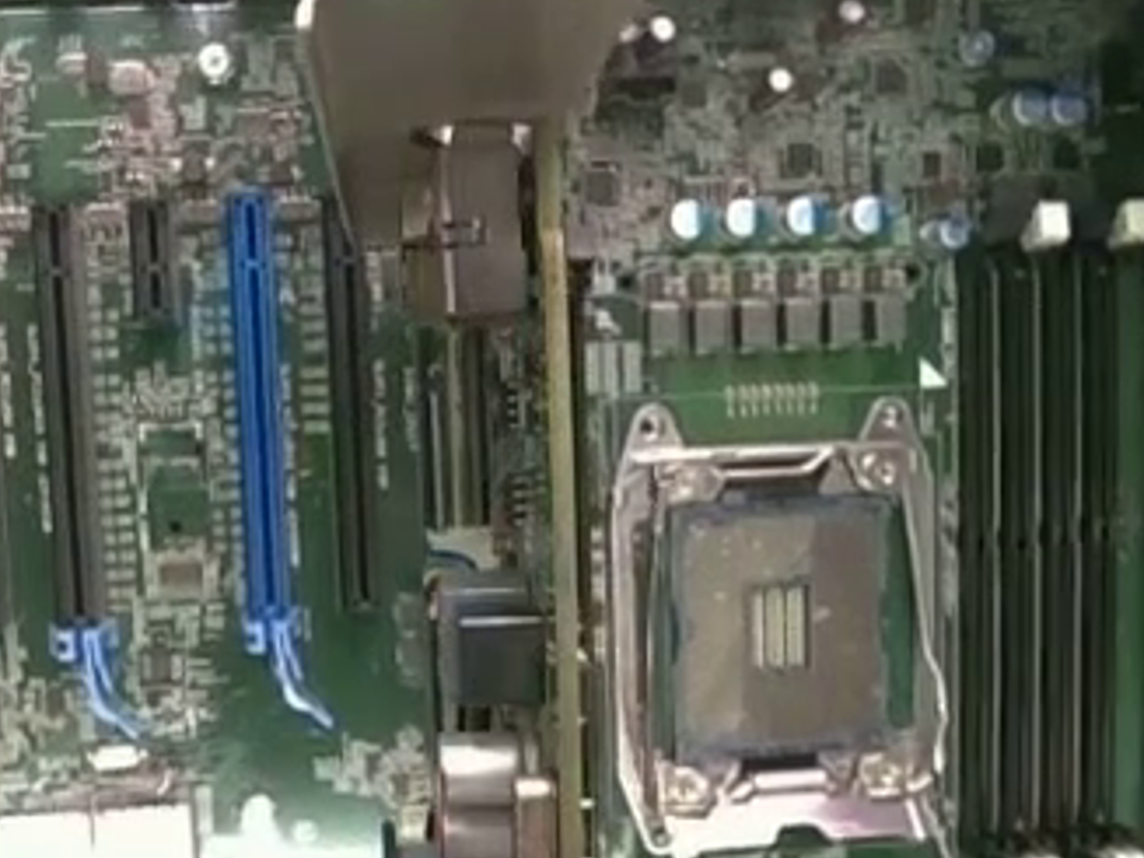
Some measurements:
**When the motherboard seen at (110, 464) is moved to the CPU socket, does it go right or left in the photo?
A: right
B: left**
A

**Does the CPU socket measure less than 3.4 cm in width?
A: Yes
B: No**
B

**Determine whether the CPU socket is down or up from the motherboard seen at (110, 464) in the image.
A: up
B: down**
B

